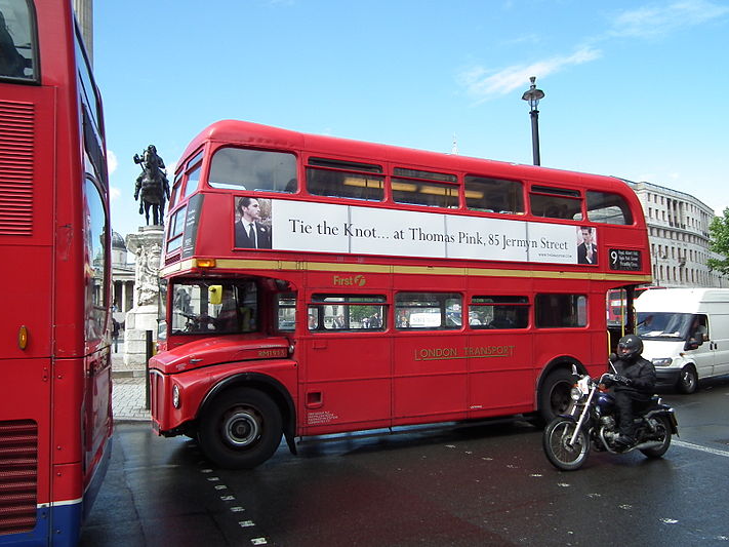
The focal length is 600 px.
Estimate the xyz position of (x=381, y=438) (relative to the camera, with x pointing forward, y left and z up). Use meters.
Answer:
(9.47, -0.27, -2.59)

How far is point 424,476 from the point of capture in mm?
7139

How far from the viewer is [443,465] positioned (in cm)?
771

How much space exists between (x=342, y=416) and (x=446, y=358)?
1865 mm

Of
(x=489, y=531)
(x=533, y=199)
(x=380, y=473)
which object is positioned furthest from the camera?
(x=533, y=199)

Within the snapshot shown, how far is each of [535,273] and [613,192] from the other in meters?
2.46

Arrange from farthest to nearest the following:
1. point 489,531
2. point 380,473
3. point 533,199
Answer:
point 533,199 > point 380,473 > point 489,531

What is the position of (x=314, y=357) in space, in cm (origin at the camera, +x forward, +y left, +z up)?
(798, 66, -111)

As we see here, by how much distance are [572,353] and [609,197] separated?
2.92 meters

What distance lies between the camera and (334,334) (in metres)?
8.15

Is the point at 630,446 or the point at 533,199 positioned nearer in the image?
the point at 630,446

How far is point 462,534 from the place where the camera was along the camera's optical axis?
516cm

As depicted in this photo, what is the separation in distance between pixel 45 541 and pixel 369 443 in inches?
228

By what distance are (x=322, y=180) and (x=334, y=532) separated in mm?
4558

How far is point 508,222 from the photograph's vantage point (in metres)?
9.58

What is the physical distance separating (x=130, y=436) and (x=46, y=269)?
684 centimetres

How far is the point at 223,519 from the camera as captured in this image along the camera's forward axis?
5.57 meters

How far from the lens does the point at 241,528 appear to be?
5.35m

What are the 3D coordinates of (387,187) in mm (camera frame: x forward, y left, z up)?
(8615, -324, 1231)

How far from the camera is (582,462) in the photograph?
7335 millimetres

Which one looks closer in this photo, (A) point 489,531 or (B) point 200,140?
(A) point 489,531

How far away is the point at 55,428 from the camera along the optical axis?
383 centimetres
